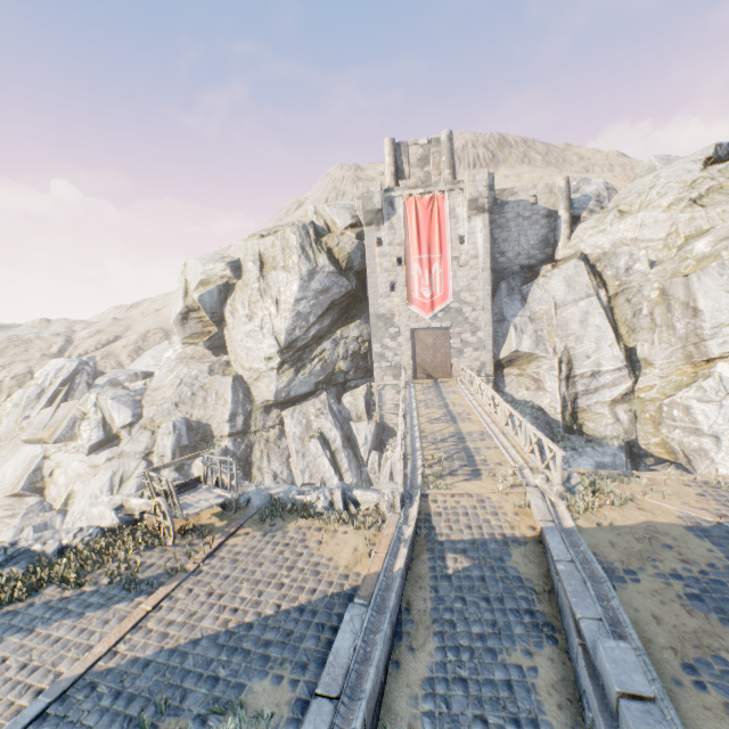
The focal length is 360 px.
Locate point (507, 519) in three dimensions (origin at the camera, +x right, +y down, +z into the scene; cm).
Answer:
(365, 397, 931)

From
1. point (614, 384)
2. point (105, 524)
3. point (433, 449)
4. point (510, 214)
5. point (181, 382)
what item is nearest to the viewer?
point (105, 524)

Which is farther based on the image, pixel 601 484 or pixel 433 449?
pixel 433 449

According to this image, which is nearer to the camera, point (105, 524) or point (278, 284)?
point (105, 524)

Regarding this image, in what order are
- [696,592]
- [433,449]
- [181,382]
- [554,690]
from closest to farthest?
[554,690]
[696,592]
[433,449]
[181,382]

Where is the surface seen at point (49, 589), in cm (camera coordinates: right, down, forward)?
(-667, 477, 772)

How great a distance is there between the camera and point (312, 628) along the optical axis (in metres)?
6.27

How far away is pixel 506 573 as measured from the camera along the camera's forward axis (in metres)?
7.84

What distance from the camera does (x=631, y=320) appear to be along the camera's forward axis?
2417cm

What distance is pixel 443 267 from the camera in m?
26.9

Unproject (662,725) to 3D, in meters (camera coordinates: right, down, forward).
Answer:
(3.29, 3.98, 4.02)

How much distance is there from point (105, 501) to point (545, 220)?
1259 inches

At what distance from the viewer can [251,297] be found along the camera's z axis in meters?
30.4

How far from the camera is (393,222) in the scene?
88.4 ft

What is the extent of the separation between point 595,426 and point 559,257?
42.9ft

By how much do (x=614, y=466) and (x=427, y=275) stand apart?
16951 mm

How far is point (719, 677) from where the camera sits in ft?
16.4

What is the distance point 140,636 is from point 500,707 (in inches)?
239

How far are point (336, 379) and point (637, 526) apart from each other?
23.5 m

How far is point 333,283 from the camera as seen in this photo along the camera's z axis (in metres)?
29.0

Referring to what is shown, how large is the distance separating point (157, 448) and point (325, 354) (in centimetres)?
1427

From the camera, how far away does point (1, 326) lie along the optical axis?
6262 centimetres

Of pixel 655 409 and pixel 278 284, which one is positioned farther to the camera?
pixel 278 284
